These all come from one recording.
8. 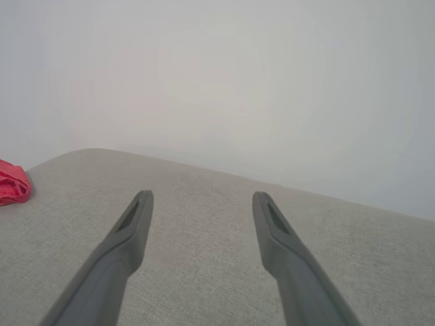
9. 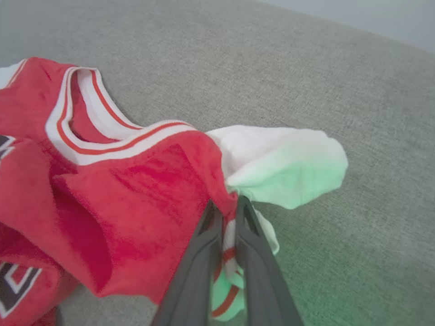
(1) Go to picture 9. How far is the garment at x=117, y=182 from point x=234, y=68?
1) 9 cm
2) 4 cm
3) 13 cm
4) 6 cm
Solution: 3
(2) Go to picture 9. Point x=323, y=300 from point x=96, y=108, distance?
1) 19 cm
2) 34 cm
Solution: 1
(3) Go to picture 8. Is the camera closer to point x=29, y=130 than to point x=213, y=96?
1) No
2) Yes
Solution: 1
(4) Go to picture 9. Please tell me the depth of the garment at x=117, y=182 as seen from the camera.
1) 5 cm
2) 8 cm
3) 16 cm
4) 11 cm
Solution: 4
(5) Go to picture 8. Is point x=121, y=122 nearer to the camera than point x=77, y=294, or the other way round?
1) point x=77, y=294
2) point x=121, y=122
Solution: 1
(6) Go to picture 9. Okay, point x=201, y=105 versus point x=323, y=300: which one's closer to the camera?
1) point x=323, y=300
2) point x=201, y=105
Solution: 1
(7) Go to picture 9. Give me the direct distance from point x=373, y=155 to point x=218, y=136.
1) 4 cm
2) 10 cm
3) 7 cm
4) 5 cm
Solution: 2
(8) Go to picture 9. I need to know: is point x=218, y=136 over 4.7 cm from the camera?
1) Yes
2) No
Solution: 1
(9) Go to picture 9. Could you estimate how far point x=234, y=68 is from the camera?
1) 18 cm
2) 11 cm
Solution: 1
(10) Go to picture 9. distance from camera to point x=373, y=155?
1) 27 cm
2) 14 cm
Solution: 2
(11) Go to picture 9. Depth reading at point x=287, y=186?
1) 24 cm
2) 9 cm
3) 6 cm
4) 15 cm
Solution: 2
